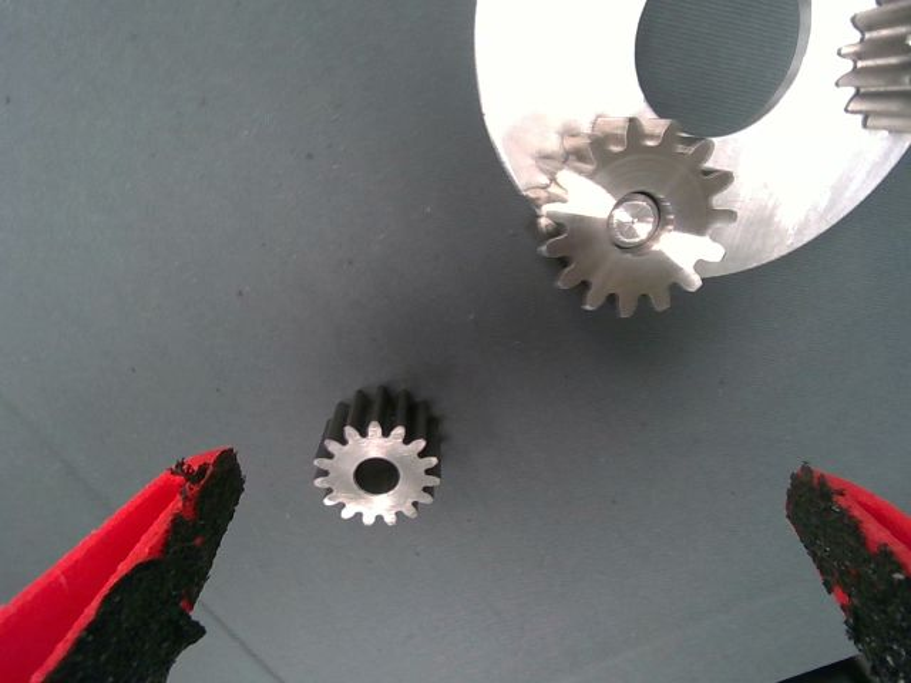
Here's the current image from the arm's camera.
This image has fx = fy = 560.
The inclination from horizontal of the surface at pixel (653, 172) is 4°.
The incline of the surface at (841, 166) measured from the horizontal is 10°.
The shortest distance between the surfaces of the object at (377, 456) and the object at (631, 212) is 2.6 in.
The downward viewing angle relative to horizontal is 67°.
